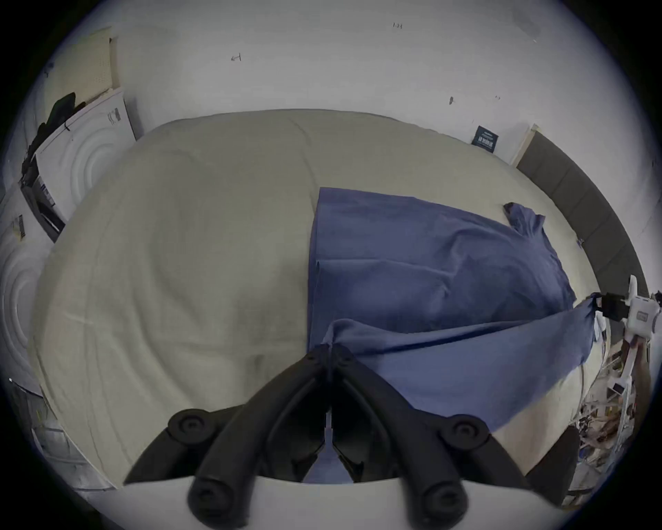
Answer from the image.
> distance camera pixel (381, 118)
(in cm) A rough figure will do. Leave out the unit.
63
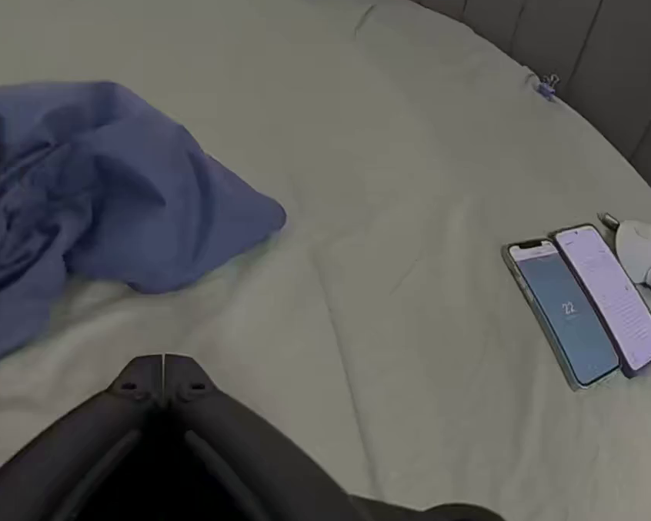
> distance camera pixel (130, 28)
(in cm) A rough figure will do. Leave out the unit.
51
